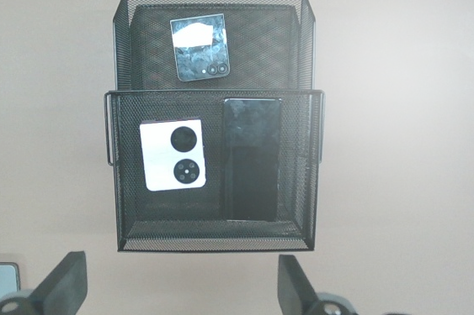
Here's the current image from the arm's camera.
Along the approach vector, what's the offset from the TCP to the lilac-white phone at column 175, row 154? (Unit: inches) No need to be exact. 9
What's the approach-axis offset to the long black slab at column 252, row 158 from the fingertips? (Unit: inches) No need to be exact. 10
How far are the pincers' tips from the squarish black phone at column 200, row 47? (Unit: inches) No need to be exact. 13
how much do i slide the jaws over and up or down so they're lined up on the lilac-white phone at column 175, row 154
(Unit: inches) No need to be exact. left by 1 / up by 1
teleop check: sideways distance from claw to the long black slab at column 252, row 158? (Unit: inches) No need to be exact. right by 3
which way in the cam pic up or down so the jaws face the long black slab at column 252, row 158 up
